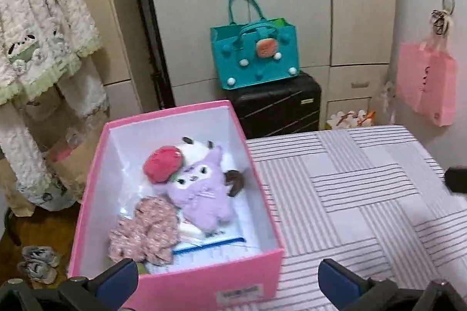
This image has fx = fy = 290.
To get the red plush ball out of the picture by the longest sideways route, do I slide it left or right?
Answer:
Right
If someone looks at this photo as it is, which side, right or left, should they search for the red plush ball?
Answer:
Left
